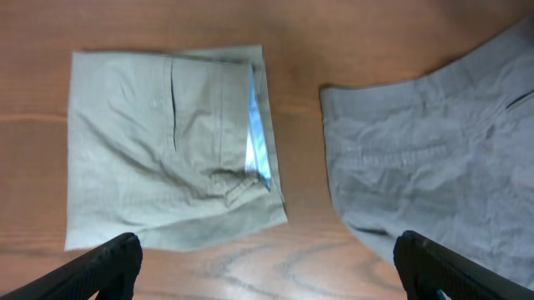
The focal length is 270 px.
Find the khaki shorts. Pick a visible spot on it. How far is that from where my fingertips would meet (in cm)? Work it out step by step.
Where the fingertips would meet: pixel (266, 246), depth ≈ 9.5 cm
Khaki shorts: pixel (162, 186), depth ≈ 34.7 cm
Forward = object depth - fingertip depth = 34.7 - 9.5 = 25.2 cm
Right of the fingertips ≈ -13.6 cm
Down from the fingertips ≈ 1.2 cm
Distance = √(forward² + right² + down²) = √(25.2² + (-13.6)² + 1.2²) = 28.7 cm
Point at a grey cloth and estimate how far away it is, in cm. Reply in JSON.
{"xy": [429, 136], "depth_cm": 40.2}
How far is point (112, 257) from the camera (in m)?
0.078
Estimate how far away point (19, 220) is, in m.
0.384
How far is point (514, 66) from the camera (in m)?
0.419
